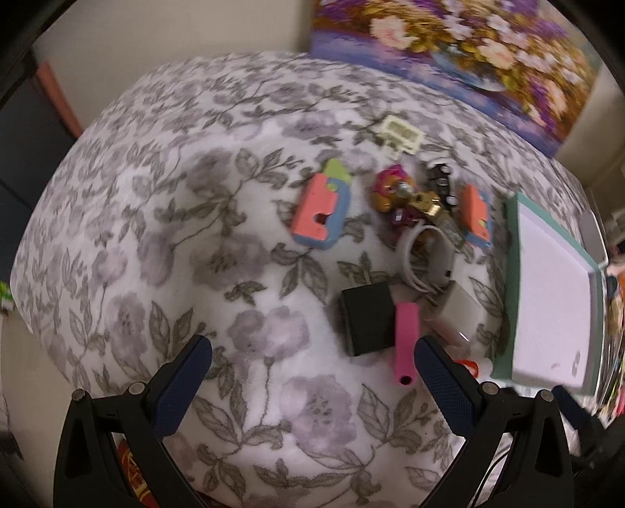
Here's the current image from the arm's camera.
Question: I want the one farther from the camera, pixel 329,78 or pixel 400,196.
Answer: Pixel 329,78.

Question: Distance, pixel 205,399 to pixel 364,328? In inches, please. Roughly is fine.
Answer: About 6 inches.

Question: Estimate how far from the lens pixel 254,290 is. In inches, please. Roughly is fine.
Answer: About 8 inches.

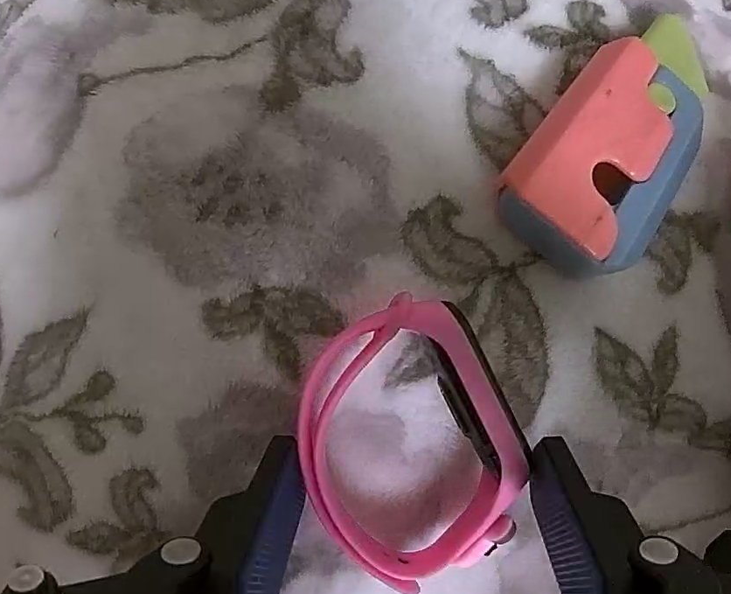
Question: Distance, pixel 656,178 to pixel 225,131? In inches, please. Roughly is fine.
Answer: About 5 inches.

Question: Estimate how far from the lens pixel 322,534 is. In inches, please. Roughly is fine.
Answer: About 5 inches.

